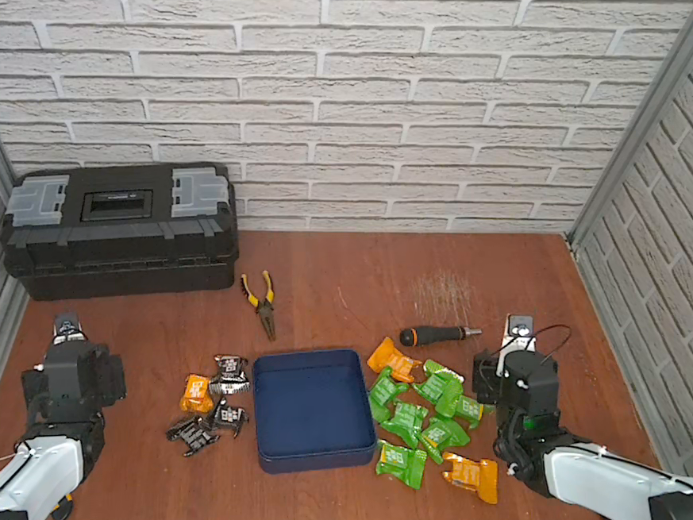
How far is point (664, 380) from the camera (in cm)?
99.9
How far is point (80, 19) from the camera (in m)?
0.92
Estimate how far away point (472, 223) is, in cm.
126.1
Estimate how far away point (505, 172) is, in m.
1.15
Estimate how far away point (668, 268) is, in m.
0.99
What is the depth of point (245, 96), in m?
1.02
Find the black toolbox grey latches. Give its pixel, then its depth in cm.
(134, 228), 99.9 cm
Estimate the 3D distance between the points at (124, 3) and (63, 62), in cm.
15.6
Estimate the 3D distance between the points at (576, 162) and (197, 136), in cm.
74.5
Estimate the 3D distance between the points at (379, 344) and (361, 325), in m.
0.06
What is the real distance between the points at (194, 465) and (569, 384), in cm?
66.1
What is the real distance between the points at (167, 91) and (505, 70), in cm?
58.6
